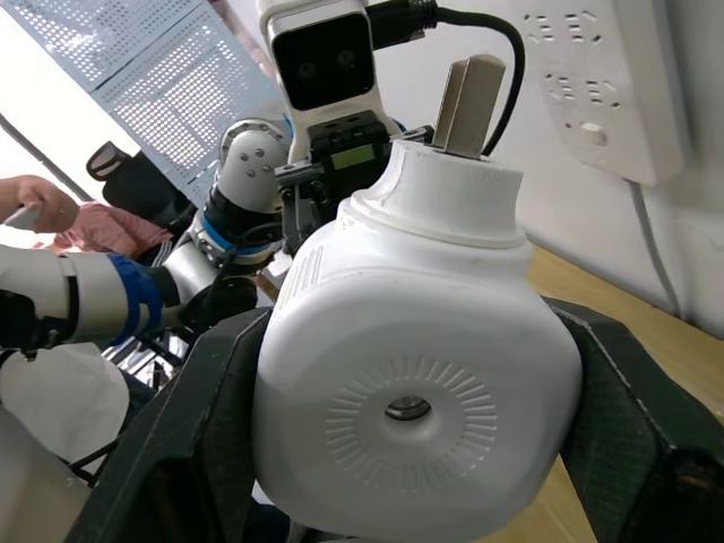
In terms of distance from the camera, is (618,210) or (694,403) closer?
(694,403)

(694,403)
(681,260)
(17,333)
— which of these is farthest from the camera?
(681,260)

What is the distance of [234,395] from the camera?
0.072 metres

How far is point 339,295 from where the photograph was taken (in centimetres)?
6.9

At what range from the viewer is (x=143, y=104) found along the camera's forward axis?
1.315m

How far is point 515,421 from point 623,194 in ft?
1.159

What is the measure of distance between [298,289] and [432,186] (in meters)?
0.029

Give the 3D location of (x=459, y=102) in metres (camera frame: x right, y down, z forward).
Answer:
(0.017, -0.029, 0.077)

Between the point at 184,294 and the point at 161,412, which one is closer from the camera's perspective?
the point at 161,412

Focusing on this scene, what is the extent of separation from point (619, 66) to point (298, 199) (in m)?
0.186

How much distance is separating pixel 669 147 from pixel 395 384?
0.273 metres

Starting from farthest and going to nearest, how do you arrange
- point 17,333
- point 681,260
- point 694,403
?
point 681,260
point 17,333
point 694,403

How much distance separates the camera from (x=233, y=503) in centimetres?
6.9

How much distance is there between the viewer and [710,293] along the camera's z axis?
349 mm

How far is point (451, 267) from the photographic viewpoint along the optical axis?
2.87 inches

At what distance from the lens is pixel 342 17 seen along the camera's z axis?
179 mm

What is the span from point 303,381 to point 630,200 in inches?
14.72

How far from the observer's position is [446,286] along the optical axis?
70 mm

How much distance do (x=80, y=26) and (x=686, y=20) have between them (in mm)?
1421

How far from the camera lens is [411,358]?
0.072 metres

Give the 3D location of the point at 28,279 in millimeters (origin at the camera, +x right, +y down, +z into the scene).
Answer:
(-216, 9, 282)

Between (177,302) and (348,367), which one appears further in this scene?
(177,302)

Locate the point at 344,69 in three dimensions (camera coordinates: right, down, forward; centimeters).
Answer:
(-0.8, -8.8, 19.7)
